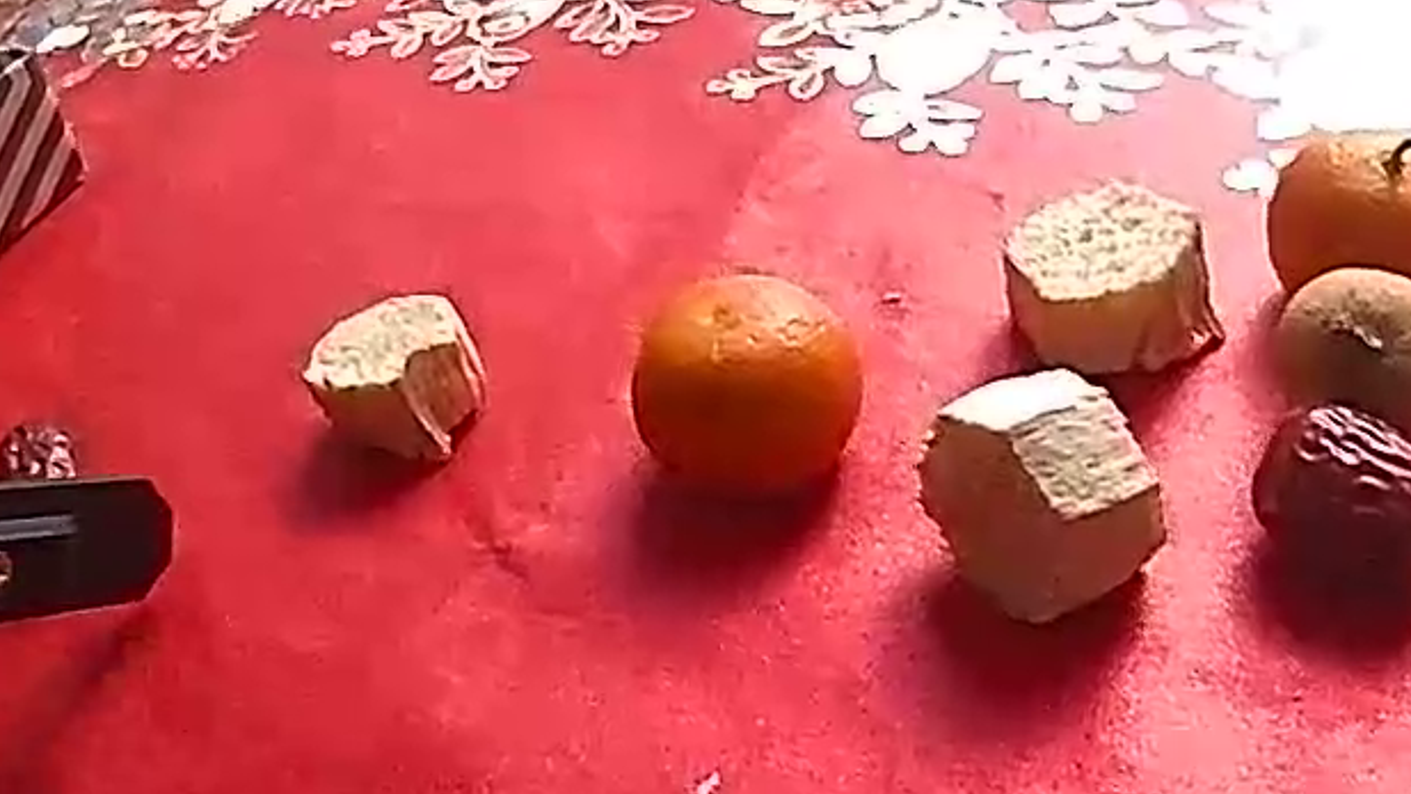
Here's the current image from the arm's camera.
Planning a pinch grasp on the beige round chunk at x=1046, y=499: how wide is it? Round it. 0.03 m
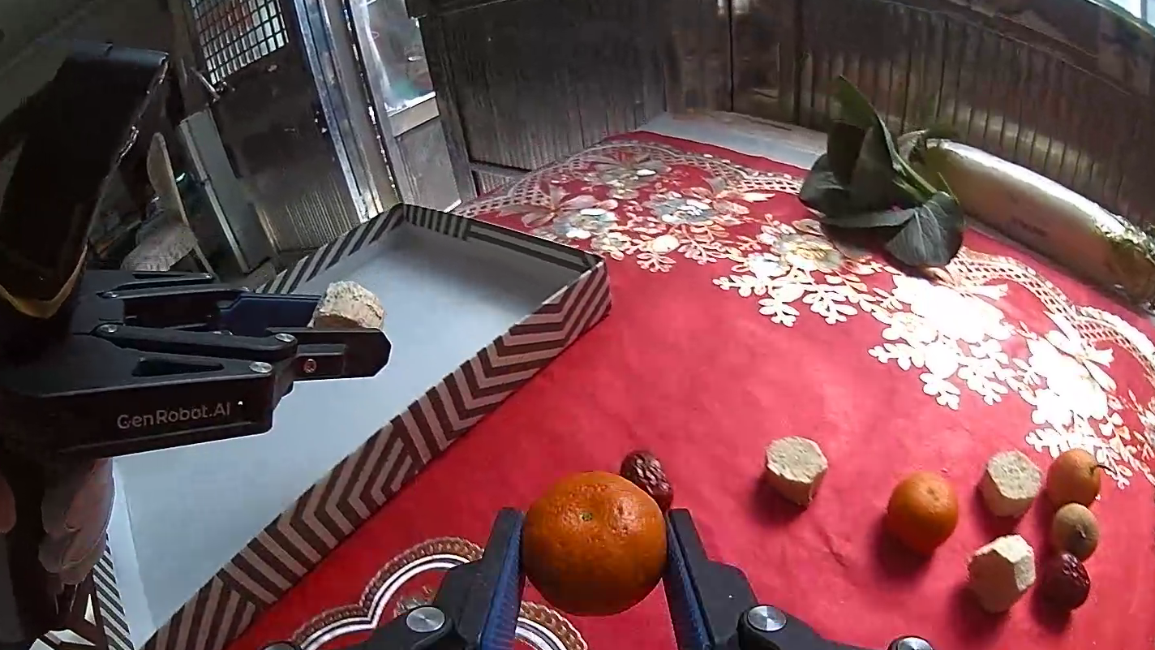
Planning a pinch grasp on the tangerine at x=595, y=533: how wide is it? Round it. 0.03 m
